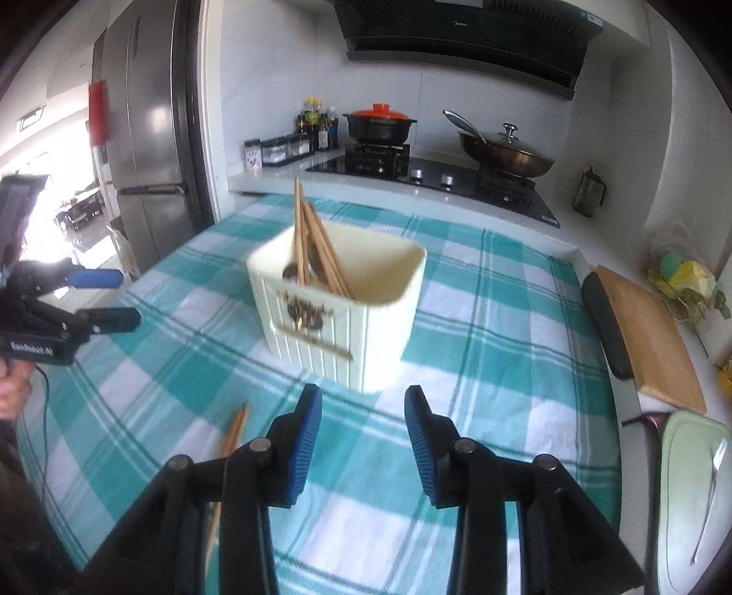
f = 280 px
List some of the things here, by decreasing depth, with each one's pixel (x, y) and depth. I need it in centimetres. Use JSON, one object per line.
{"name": "black pot", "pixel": [379, 125], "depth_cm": 72.9}
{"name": "gas stove", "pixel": [516, 194], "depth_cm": 69.2}
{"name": "frying pan", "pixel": [504, 151], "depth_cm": 58.9}
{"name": "metal spoon", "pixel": [457, 120], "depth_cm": 49.0}
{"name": "wooden chopstick", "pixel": [328, 255], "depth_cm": 32.1}
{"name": "cream plastic basket", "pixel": [359, 344], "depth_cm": 24.7}
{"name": "wooden chopstick", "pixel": [228, 443], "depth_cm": 24.2}

